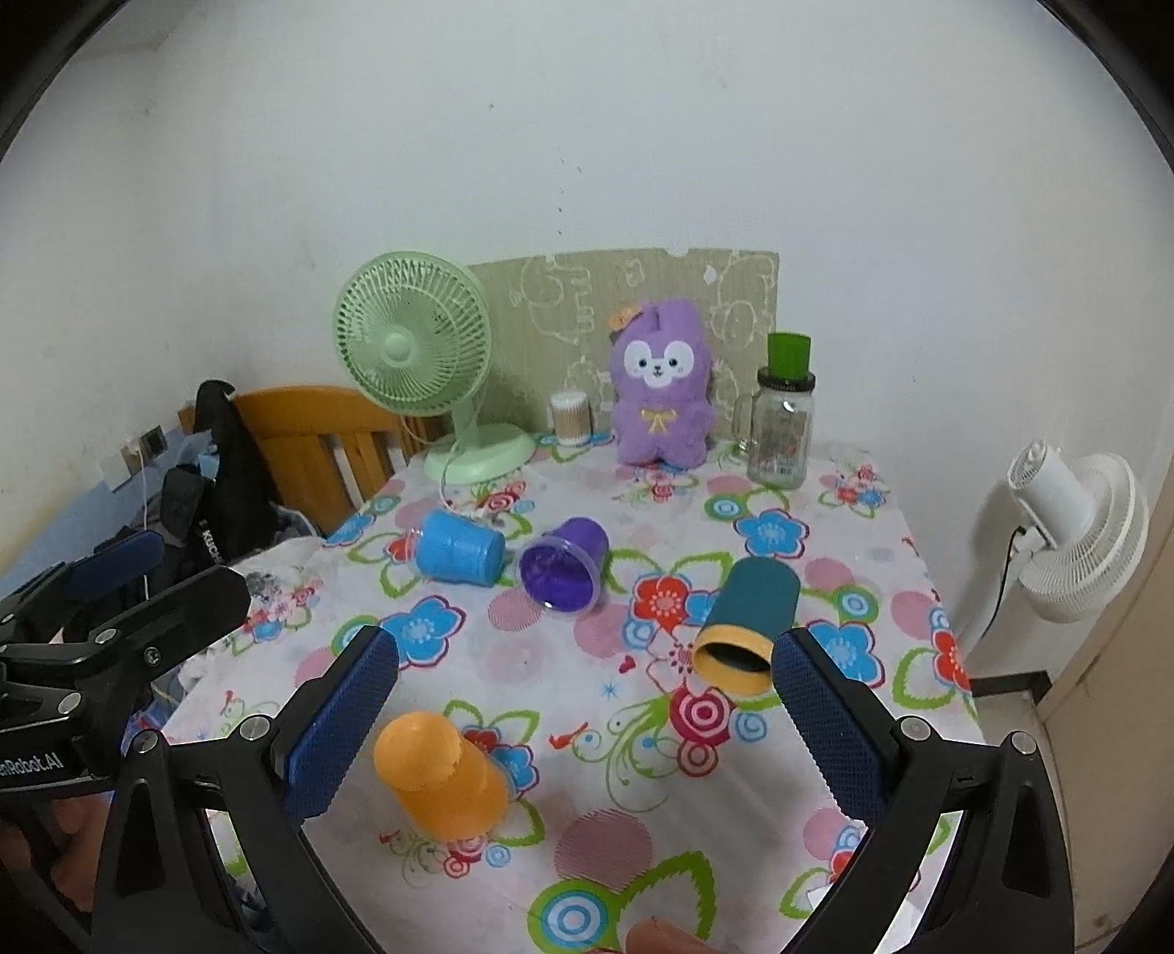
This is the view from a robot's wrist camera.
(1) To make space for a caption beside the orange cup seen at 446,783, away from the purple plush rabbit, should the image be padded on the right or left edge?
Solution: left
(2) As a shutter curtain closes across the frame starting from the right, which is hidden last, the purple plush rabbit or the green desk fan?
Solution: the green desk fan
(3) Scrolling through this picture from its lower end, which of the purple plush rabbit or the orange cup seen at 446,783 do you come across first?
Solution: the orange cup
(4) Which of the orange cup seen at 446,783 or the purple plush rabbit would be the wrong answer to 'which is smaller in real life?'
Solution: the purple plush rabbit
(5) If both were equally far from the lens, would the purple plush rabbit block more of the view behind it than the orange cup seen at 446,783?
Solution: yes
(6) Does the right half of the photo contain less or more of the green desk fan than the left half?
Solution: less
